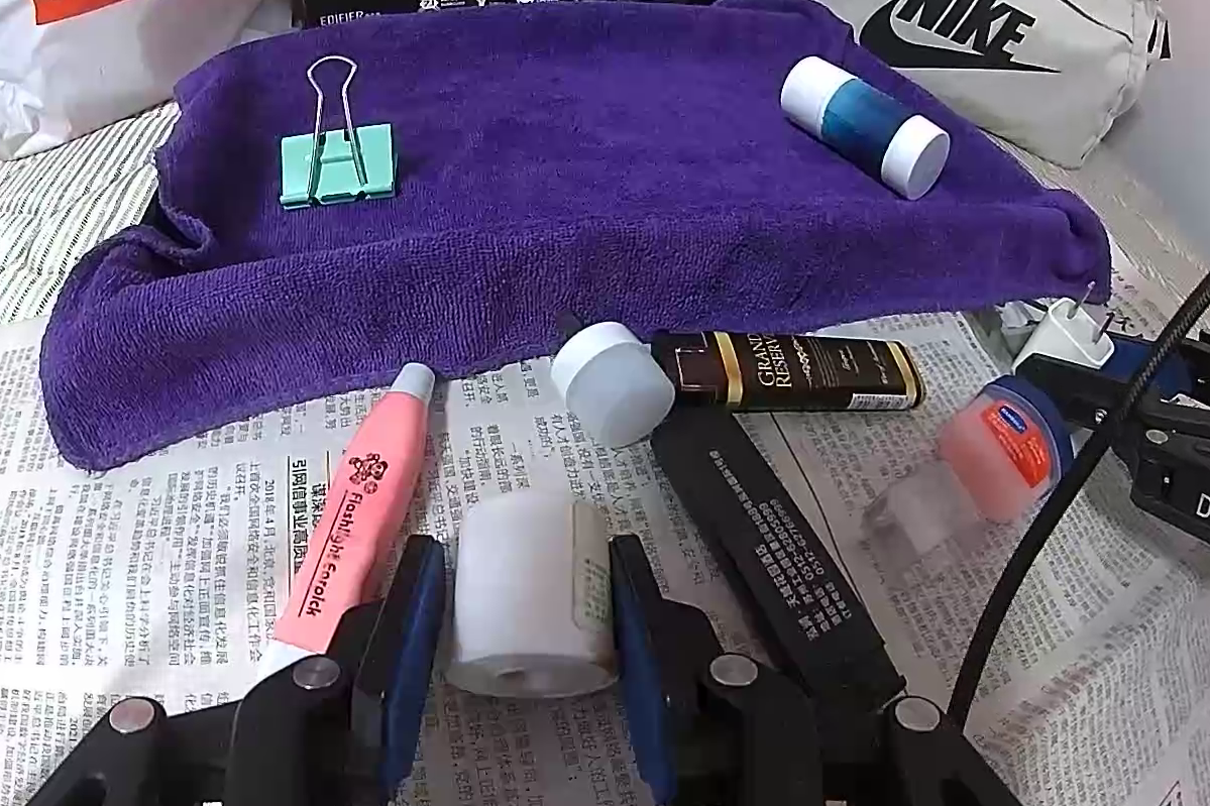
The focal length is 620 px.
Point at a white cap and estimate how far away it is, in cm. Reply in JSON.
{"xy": [613, 385], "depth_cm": 13.7}
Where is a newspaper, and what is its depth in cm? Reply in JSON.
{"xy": [78, 606], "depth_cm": 11.5}
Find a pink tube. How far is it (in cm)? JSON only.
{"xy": [355, 515], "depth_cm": 12.3}
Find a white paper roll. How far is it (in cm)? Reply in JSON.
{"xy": [522, 616], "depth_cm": 9.4}
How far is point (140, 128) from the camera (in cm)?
28.3
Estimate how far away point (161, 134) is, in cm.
27.3
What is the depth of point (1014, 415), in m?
0.13
